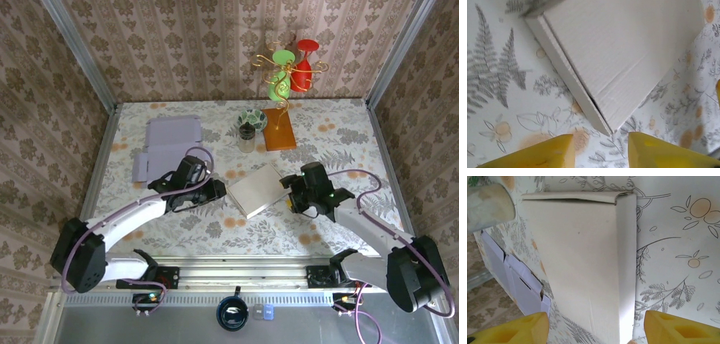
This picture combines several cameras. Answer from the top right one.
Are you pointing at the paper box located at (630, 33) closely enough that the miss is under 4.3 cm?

Yes

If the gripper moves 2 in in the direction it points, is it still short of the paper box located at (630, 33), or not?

Yes

